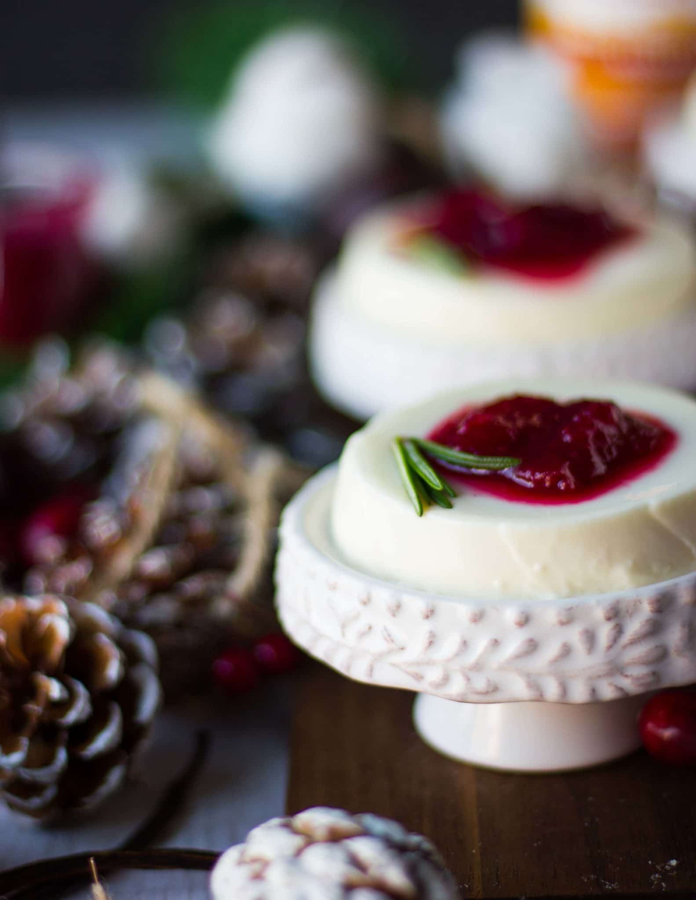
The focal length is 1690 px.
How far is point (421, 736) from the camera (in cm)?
34.9
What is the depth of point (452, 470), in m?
0.327
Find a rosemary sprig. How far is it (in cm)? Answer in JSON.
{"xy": [431, 479], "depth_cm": 32.0}
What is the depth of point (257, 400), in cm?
50.1
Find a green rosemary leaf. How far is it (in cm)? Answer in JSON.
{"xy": [465, 456], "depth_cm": 32.3}
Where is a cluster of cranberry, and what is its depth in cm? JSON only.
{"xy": [254, 663], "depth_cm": 39.0}
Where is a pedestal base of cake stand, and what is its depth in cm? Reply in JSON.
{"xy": [529, 732], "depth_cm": 33.1}
